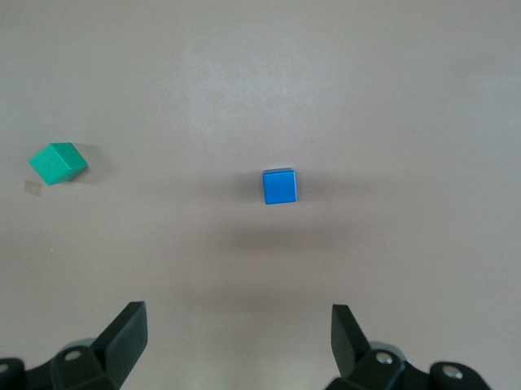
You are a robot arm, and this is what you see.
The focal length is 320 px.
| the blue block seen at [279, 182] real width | 5.0 cm. |
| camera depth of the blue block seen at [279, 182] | 48.9 cm. |
